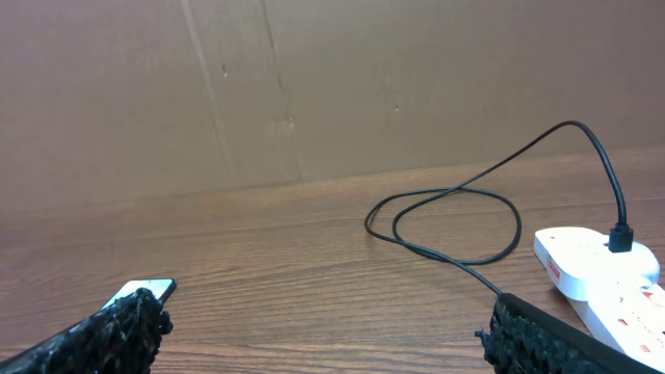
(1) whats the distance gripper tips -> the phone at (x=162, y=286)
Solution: Roughly 0.393 m
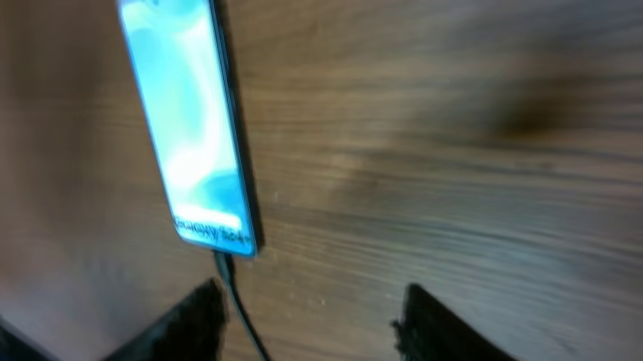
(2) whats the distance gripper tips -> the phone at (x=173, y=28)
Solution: Roughly 0.159 m
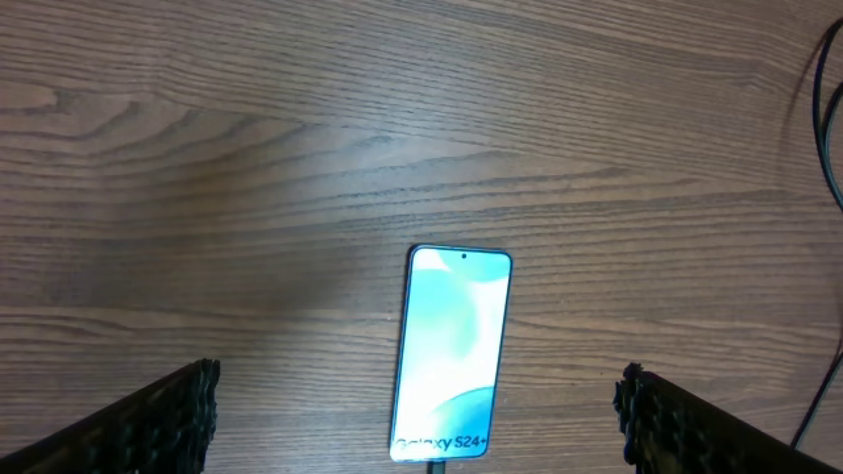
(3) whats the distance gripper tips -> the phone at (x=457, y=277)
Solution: Roughly 0.204 m
